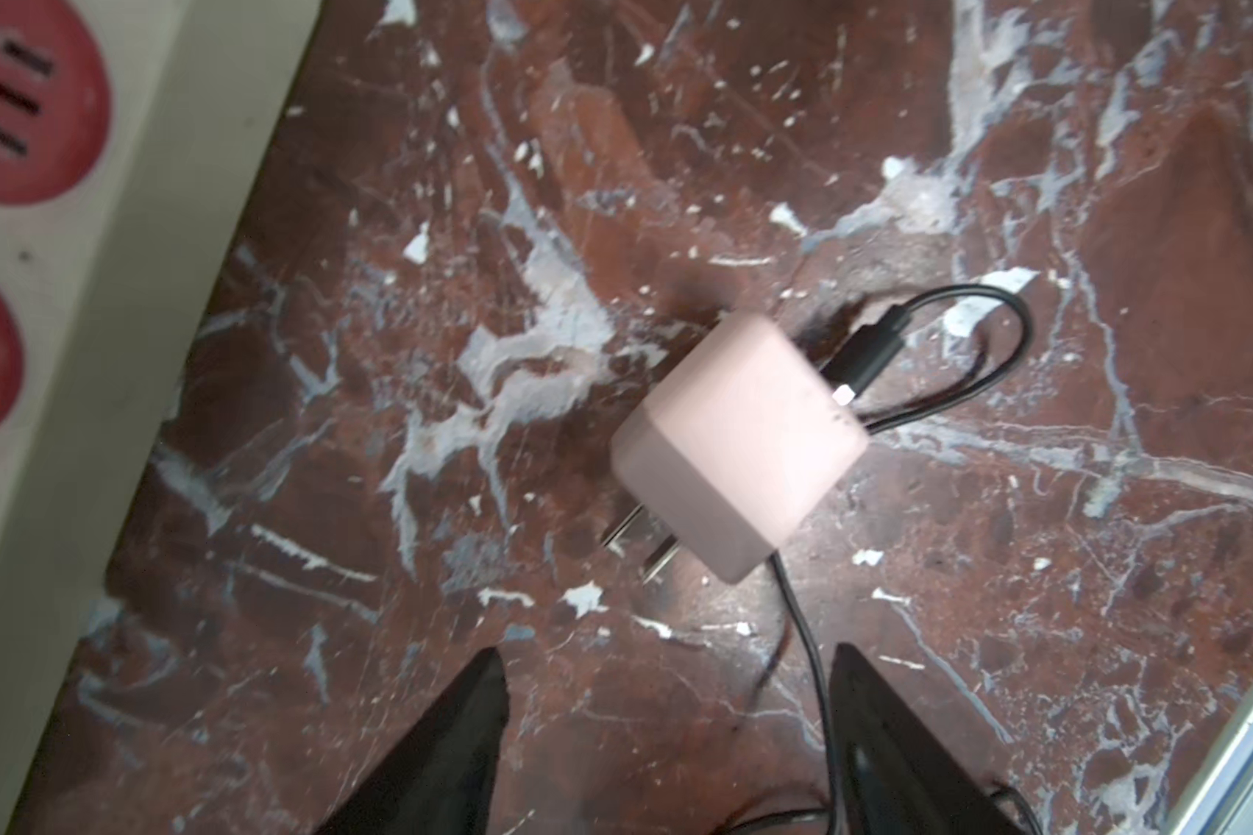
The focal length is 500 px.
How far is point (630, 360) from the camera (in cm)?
12.7
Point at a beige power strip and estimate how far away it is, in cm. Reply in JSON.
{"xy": [99, 263], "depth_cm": 8.7}
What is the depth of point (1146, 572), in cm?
15.3
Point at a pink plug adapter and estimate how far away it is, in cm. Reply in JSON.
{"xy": [736, 443], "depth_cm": 10.8}
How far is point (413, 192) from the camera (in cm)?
11.5
